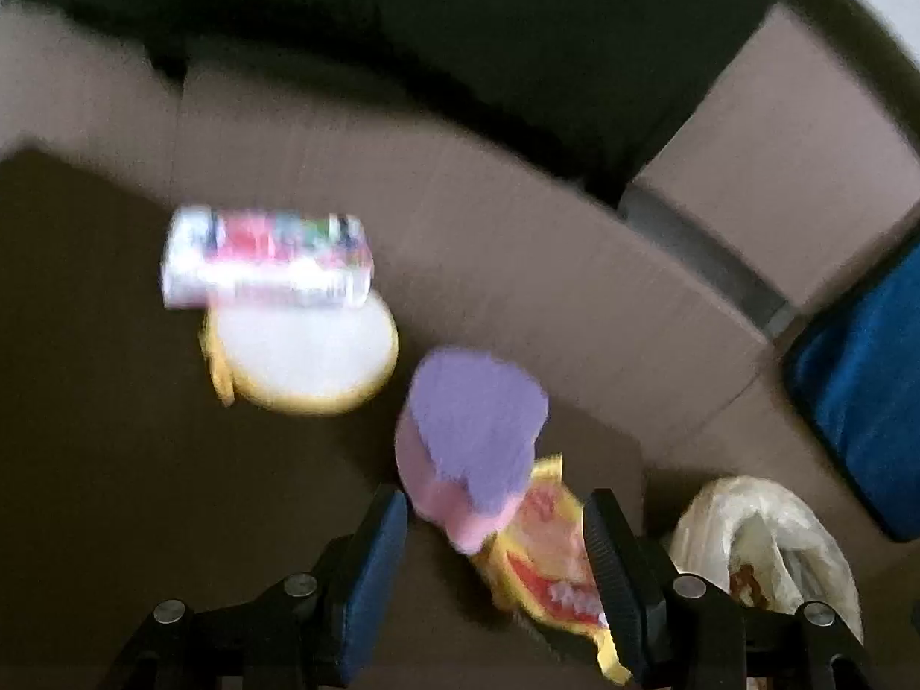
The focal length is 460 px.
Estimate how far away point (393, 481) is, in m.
0.205
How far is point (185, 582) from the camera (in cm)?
12.8
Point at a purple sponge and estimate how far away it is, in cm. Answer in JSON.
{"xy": [472, 419], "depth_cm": 19.9}
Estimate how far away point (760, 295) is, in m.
0.241
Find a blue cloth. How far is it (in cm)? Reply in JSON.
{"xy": [882, 399], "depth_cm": 24.3}
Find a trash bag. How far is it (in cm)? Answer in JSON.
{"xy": [745, 533], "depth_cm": 27.2}
